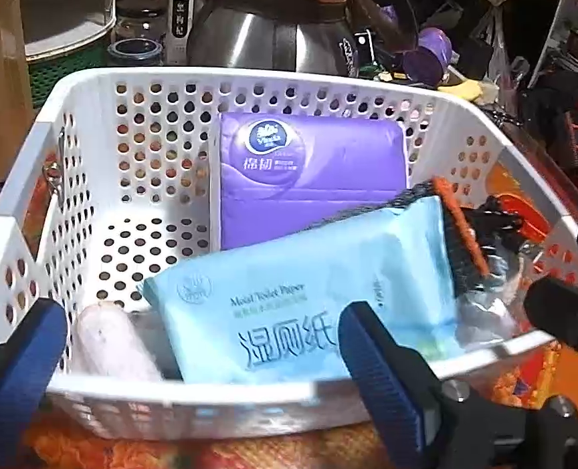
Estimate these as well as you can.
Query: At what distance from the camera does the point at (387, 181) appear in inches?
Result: 9.7
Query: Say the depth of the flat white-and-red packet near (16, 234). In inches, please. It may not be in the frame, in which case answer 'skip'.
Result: skip
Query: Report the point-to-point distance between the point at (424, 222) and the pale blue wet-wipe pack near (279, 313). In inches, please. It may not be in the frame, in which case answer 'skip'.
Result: 3.2
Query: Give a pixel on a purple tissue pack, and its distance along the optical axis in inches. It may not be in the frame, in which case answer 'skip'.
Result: (314, 172), 9.1in
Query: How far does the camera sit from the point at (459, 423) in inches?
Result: 2.8
